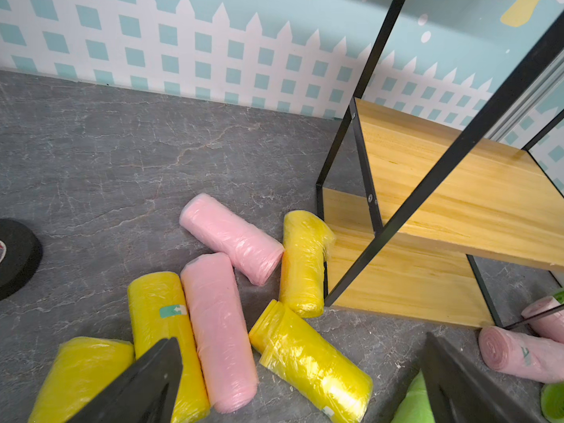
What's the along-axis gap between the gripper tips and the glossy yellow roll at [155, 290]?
5.6 in

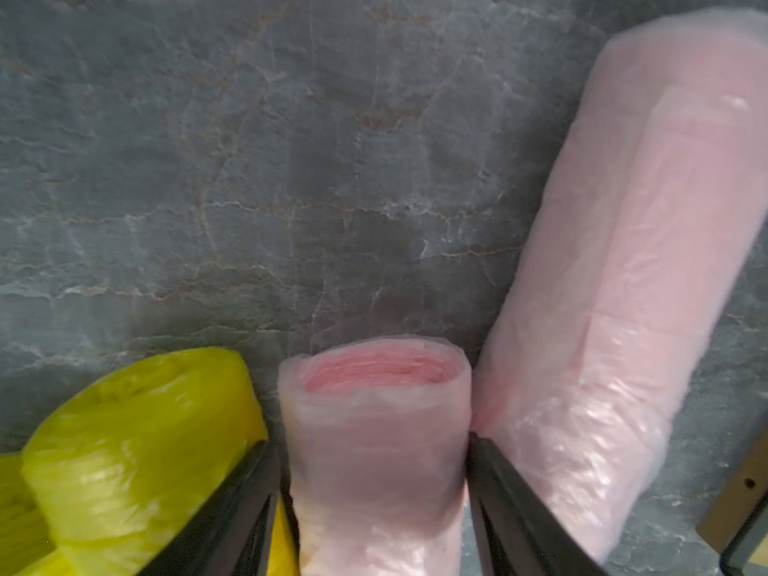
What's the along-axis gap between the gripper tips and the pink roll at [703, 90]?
0.8 in

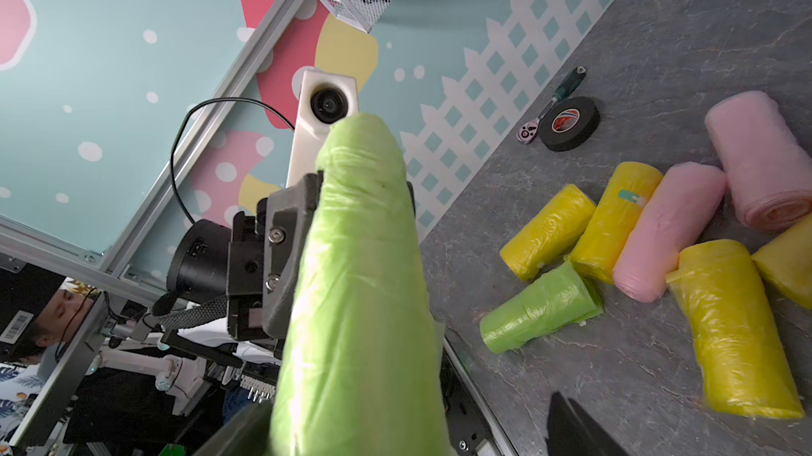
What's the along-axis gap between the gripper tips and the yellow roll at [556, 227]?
13.6 in

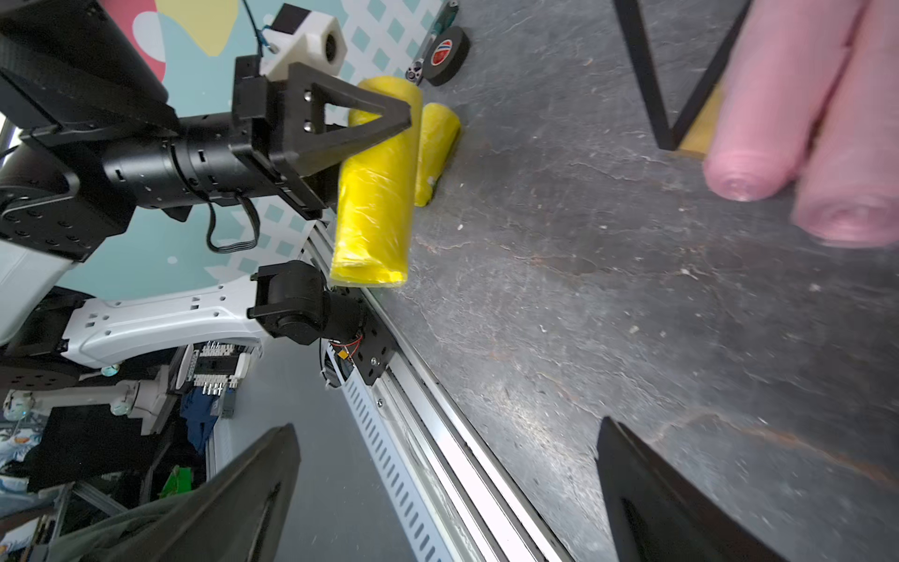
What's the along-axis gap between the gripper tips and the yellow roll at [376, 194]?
5.4 in

